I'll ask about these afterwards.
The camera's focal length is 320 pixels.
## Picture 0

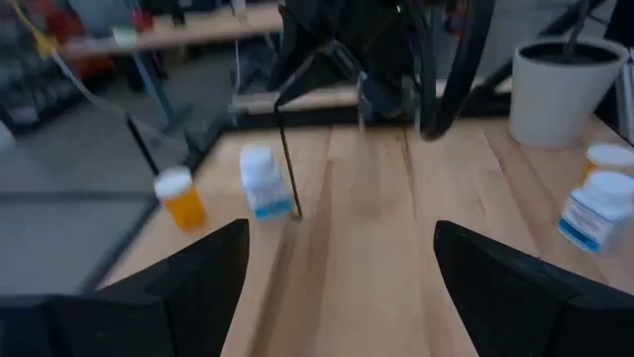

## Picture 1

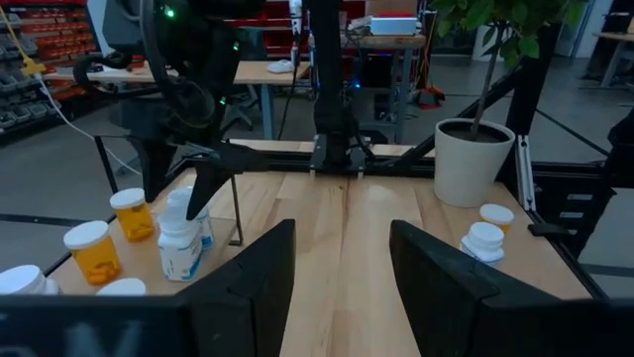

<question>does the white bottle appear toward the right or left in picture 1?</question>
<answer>left</answer>
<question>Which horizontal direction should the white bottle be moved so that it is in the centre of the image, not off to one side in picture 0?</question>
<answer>left</answer>
